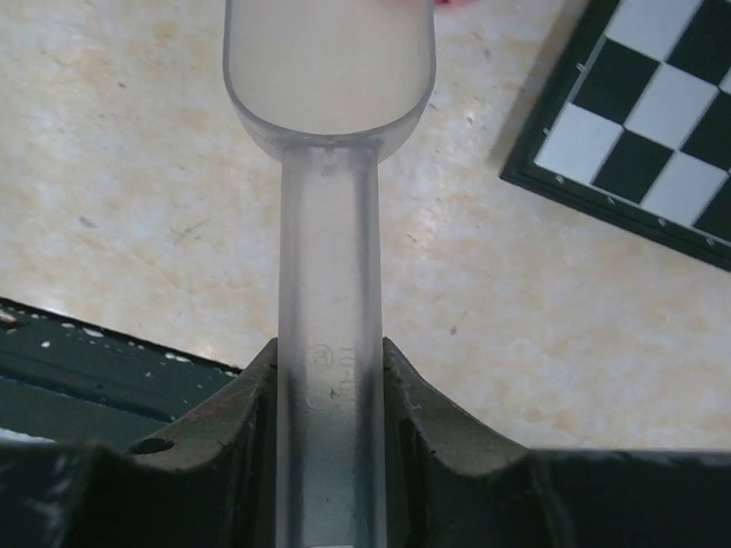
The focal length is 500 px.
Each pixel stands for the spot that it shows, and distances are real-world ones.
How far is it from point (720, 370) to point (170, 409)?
42.1cm

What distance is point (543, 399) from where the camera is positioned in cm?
38.6

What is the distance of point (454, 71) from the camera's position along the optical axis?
28.6 cm

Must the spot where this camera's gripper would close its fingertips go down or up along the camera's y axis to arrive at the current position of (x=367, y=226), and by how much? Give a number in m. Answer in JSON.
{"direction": "up", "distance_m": 0.034}

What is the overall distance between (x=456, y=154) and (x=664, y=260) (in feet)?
0.532

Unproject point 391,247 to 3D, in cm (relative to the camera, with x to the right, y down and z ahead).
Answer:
(1.7, -1.8, 33.1)

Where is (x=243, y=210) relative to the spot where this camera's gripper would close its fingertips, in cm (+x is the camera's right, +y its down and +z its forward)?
(-7.0, -6.3, 17.1)

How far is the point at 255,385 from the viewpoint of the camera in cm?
10.1

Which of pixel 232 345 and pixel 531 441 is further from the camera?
pixel 531 441

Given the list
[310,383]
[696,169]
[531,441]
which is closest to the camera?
[310,383]

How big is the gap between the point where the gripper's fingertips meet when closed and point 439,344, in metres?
0.227

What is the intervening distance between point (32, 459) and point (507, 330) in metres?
0.351

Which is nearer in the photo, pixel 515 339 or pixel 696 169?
pixel 696 169

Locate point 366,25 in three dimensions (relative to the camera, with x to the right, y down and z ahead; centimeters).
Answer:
(0.0, -7.0, 14.0)

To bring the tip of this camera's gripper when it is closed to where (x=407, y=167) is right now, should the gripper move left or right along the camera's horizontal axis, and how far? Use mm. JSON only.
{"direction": "right", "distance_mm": 35}

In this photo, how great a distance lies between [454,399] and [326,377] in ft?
0.939

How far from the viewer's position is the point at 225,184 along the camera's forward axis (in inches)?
12.29

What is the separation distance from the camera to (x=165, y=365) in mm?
368

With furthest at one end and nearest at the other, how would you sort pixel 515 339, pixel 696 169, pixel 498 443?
pixel 515 339 > pixel 696 169 > pixel 498 443

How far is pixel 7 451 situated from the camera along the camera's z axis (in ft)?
0.107

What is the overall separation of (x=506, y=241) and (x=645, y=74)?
0.120 meters

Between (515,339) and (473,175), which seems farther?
(515,339)

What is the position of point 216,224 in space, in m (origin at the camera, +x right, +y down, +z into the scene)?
(-0.099, -0.033, 0.323)

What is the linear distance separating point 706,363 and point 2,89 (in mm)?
511

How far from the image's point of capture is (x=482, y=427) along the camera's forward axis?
85 mm

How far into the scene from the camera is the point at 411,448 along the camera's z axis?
0.249 feet

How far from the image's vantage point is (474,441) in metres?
0.076
